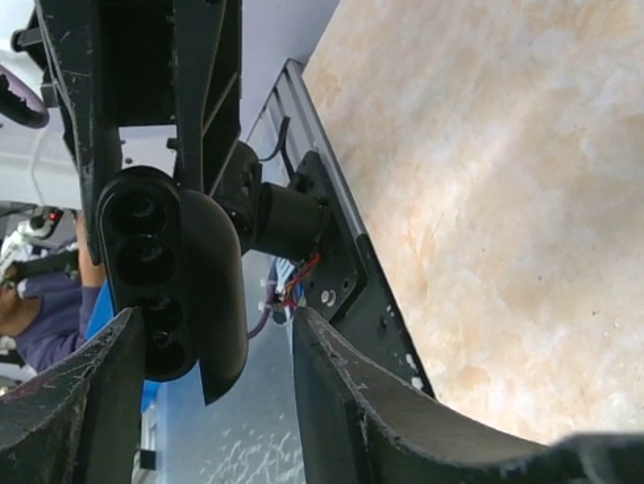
Compute the depth of pixel (432, 346) in camera coordinates.
Answer: 371 mm.
Am I right that pixel (599, 387) is closer to the camera than pixel (426, 141), or not? Reply YES or NO.
Answer: YES.
How far into the scene is pixel (602, 280), counting from the camera?
Answer: 285 mm.
I need to know if pixel (181, 85) is closer than 80 mm to the camera. Reply YES or NO.
Answer: NO.
What's the depth to pixel (214, 443)?
Answer: 621 mm.
